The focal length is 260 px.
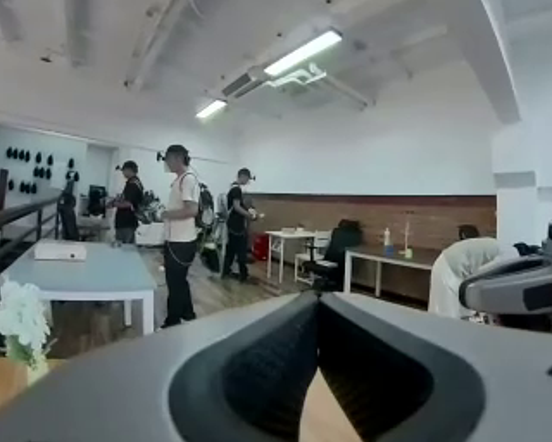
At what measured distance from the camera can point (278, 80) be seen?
293.5cm

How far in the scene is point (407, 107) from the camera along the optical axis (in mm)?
2917

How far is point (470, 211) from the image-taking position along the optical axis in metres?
2.483

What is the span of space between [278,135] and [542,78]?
437.6cm

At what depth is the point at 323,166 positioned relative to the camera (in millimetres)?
4160

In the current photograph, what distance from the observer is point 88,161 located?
553.6cm

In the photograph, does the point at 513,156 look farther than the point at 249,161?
No

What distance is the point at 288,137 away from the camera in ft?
15.710

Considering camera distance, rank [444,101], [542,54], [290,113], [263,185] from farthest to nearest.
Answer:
[263,185]
[290,113]
[444,101]
[542,54]

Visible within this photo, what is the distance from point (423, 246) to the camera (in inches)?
117.06

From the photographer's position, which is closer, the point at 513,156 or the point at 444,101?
the point at 513,156

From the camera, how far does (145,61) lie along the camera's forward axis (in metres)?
3.586

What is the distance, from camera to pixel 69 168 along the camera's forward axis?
537.9 cm

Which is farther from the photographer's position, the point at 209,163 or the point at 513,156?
the point at 209,163

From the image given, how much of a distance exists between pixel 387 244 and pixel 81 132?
5.969 metres

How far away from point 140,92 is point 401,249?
582.3 cm

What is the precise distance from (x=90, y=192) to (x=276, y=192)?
4548 mm

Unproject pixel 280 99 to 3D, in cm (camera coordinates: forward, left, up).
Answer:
(442.0, -4.3, 222.2)

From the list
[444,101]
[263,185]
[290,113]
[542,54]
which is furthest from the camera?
[263,185]

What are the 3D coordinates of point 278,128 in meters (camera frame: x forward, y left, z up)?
(5.006, -0.028, 1.850)

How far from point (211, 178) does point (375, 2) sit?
5005 mm

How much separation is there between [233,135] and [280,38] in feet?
11.427

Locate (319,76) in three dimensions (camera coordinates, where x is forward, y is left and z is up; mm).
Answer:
(2650, -484, 1651)
